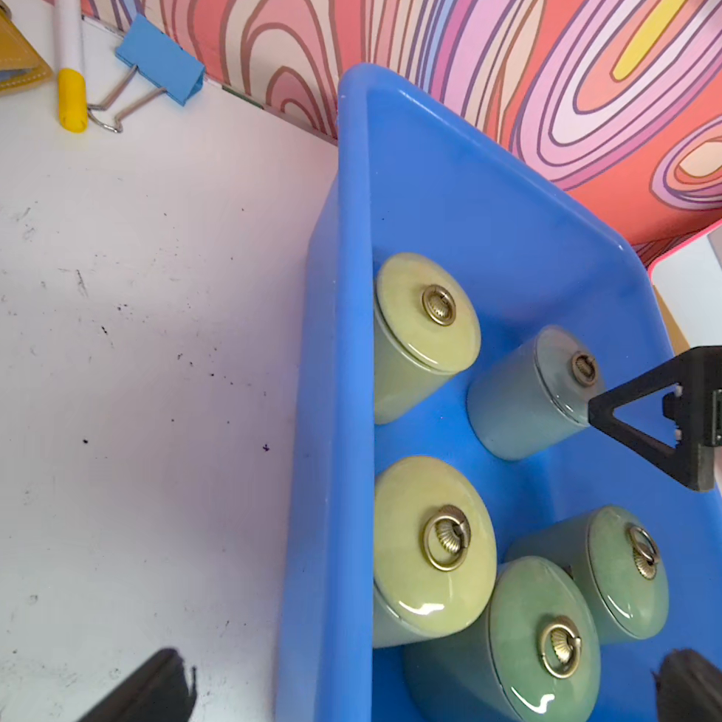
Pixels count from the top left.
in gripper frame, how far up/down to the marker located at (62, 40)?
Up by 13.7 centimeters.

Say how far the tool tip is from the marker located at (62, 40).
42.1 centimeters.

